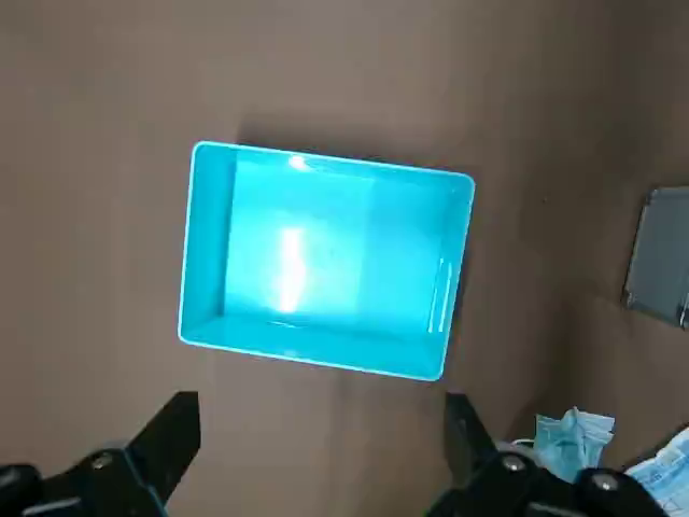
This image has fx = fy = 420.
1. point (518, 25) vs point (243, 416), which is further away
point (243, 416)
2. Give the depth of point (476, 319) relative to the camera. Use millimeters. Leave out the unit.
579
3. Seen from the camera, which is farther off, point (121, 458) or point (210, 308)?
point (210, 308)
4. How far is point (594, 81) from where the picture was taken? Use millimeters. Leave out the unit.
531
